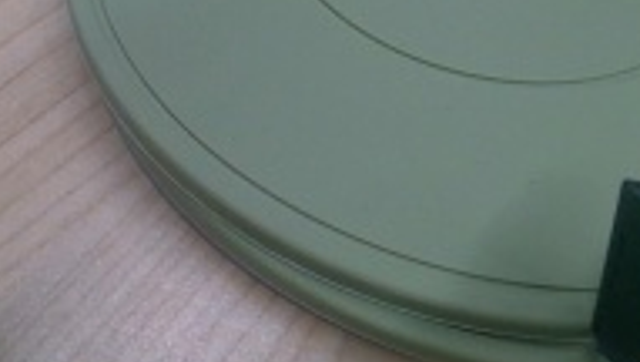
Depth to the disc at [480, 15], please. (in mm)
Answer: roughly 121 millimetres
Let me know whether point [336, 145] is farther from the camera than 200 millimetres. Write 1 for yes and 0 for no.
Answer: 0
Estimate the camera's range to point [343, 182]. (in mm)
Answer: roughly 111 millimetres
